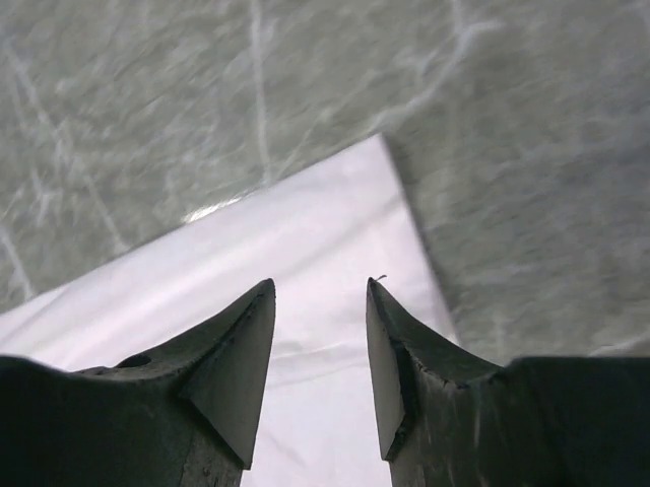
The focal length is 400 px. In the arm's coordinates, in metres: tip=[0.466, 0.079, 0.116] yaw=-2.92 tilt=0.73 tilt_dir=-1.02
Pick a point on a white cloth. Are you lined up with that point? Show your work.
White cloth: at (332, 227)
Spot straight below the gripper: (372, 240)
Offset right in the image ≈ -0.025 m
Offset up in the image ≈ 0.007 m
Image right, in the arm's axes = (cos(yaw), sin(yaw)) = (cos(-2.92), sin(-2.92)) = (-0.976, -0.220)
Image up, in the arm's axes = (-sin(yaw), cos(yaw)) = (0.220, -0.976)
Move = offset right · image right + offset up · image up = -0.025 · (-0.976, -0.220) + 0.007 · (0.220, -0.976) = (0.026, -0.001) m
Target = tip + move = (0.466, 0.079) + (0.026, -0.001) = (0.492, 0.078) m
Distance to move = √(0.026² + (-0.001)²) = 0.026 m
Lined up (within 0.02 m)? 0.026 ≥ 0.02, so no
